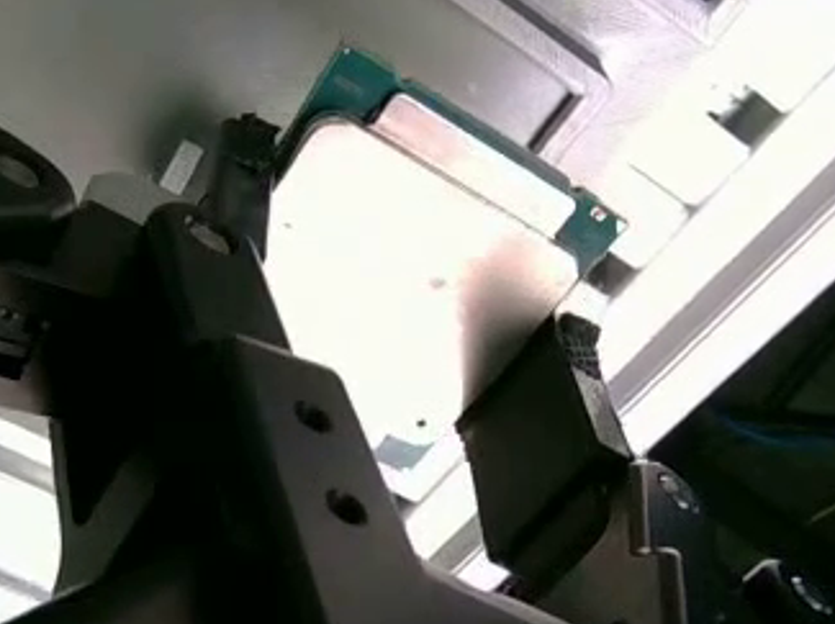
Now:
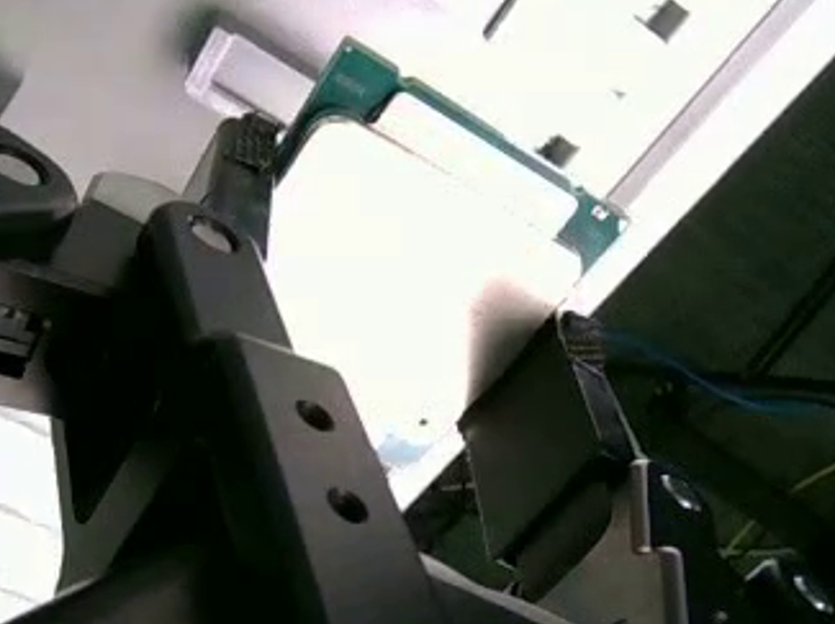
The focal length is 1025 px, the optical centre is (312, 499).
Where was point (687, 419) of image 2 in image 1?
[699, 452]
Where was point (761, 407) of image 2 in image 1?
[777, 440]
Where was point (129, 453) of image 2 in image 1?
on the gripper
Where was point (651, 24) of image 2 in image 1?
[733, 129]
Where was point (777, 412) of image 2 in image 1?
[793, 444]
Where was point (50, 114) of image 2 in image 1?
out of view
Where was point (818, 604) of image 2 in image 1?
on the gripper
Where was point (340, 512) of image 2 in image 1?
on the gripper
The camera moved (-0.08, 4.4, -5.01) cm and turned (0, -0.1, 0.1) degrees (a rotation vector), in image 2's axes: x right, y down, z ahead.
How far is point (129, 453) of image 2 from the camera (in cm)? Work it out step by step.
Same point in image 1: it moves with the camera, so can't triangulate
Depth by eye ~ 10.5 cm
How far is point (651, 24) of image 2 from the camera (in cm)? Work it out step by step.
Same point in image 1: (733, 129)
Lens distortion: small
With the camera's turn undone = (733, 129) rotated by (0, 0.1, -0.1) degrees = (734, 128)
Parallax in y = 128 - 24 = 104 px
Pixels from centre = 128 - 499 = -371 px
Depth = (focal length * move down - pixels from centre * move ahead) / parallax = (1025 * 4.4 - (-371) * (-5.01)) / 104 = (4510 - 1858.71) / 104 = 2651.29 / 104 = 25.5 cm
